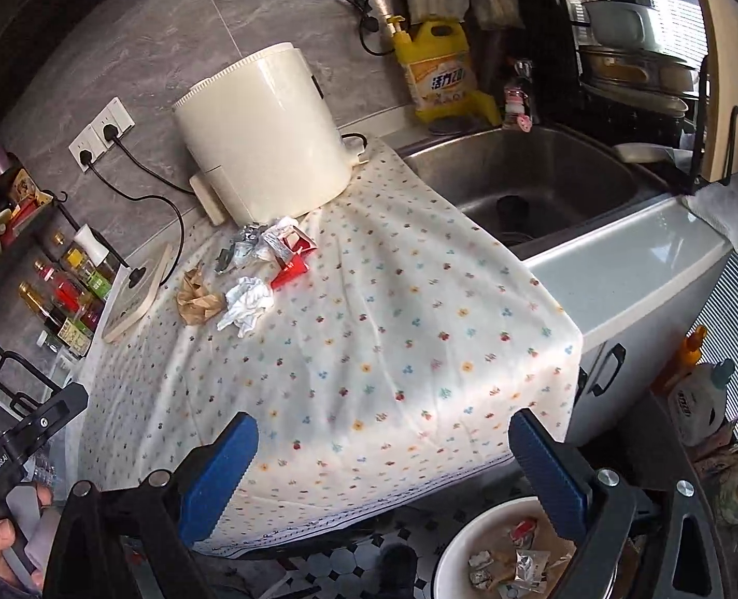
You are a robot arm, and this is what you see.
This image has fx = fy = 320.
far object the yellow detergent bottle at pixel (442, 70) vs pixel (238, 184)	the yellow detergent bottle at pixel (442, 70)
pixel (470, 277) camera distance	26.5cm
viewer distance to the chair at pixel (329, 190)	chair not visible
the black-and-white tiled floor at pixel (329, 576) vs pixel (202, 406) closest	pixel (202, 406)
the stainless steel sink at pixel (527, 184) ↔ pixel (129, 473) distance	77.8cm
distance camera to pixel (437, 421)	21.4cm
